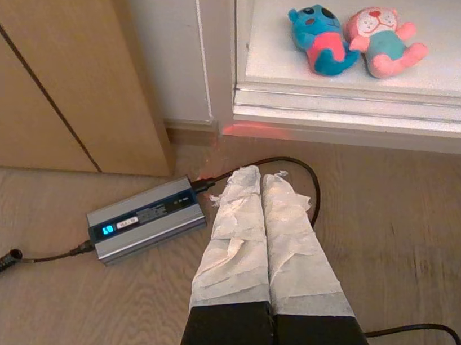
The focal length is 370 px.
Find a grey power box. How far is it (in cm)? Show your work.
Position in the image: (160, 213)
Edge pixels: (92, 241), (196, 200)
Apparent span = sqrt((196 - 92)^2 + (241 - 200)^2) = 112 px
True span ≈ 21.7 cm
Depth = focal length * true span / apparent span = 370 * 21.7 / 112 = 71.7 cm
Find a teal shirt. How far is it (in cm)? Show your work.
Position in the image: (385, 43)
Edge pixels: (370, 44), (405, 45)
Apparent span = sqrt((405 - 370)^2 + (45 - 44)^2) = 35 px
True span ≈ 7.3 cm
Depth = focal length * true span / apparent span = 370 * 7.3 / 35 = 77.2 cm
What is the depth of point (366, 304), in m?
0.691
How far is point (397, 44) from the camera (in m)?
0.766
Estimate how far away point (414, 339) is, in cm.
66.3
